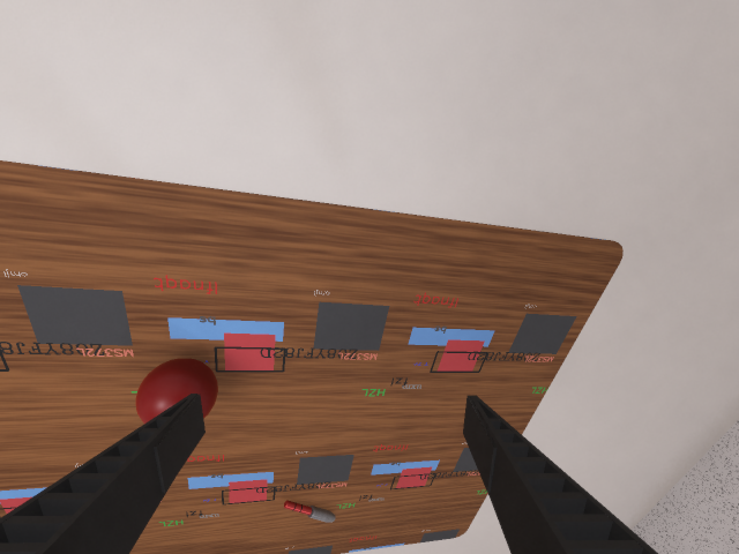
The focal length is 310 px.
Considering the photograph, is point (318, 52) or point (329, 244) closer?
point (318, 52)

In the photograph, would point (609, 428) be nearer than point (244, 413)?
No

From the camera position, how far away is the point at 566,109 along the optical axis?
17.6 cm

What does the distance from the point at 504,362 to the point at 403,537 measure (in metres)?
0.273

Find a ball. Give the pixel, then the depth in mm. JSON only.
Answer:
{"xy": [176, 387], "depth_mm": 174}

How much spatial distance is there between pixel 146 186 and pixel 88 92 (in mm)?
42

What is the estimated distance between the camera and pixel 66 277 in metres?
0.169

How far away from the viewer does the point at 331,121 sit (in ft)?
0.519

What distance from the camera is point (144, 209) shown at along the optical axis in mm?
160

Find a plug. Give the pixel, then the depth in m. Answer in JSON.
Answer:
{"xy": [311, 511], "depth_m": 0.301}

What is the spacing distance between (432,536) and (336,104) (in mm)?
476

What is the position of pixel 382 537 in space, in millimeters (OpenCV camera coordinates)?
(15, 304, 364)

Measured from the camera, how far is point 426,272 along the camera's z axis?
0.208 m

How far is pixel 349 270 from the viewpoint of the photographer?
0.197m

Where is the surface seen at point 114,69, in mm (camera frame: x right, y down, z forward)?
(-110, -89, 134)

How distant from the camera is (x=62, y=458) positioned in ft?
0.740

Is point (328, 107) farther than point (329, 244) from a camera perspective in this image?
No

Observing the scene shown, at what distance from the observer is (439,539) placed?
393mm

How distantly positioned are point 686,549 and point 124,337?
723mm
